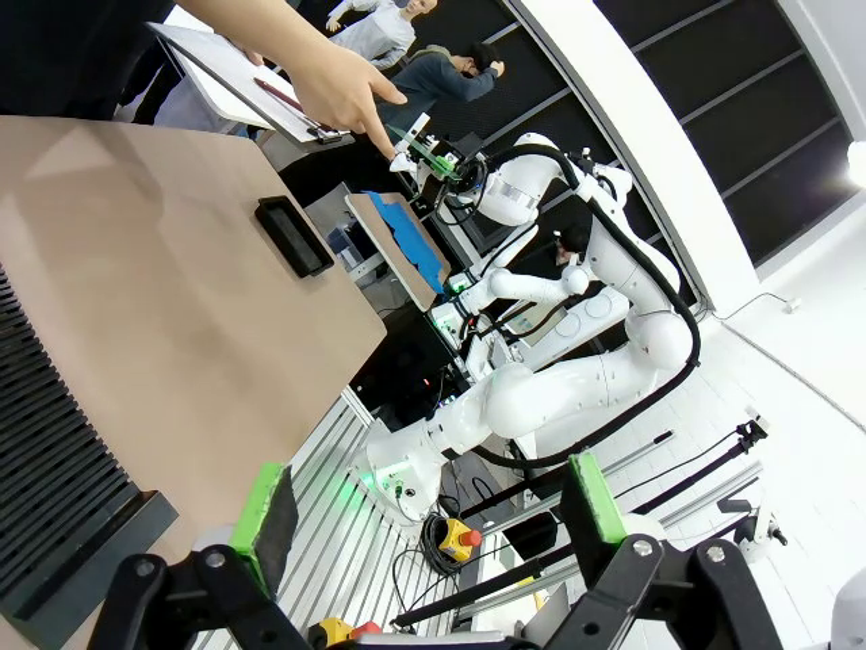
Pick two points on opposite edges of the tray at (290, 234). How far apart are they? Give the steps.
Real size ≈ 19.1 cm
Edge pixels: (265, 198), (319, 273)
Size in the image = √((319 − 265)² + (273 − 198)²) = 92 px
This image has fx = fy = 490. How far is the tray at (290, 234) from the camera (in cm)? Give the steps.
Distance from the camera = focal length × real size / size in the image = 490 × 19.1 / 92 = 101.7 cm
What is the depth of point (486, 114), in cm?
443.1
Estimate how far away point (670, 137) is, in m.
4.078
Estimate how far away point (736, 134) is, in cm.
402.7
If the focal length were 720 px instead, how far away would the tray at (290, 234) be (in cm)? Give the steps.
Distance from the camera = focal length × real size / size in the image = 720 × 19.1 / 92 = 149.5 cm
